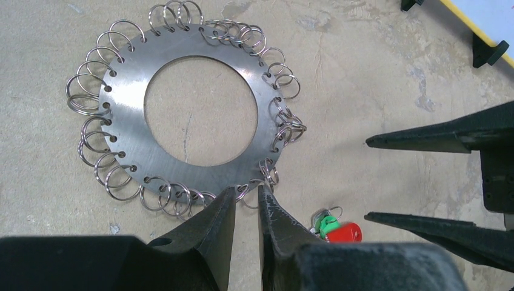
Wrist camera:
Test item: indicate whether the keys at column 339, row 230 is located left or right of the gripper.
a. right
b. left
a
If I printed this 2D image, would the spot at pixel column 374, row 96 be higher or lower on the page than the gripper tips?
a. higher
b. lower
a
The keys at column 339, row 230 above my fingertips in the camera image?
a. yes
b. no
b
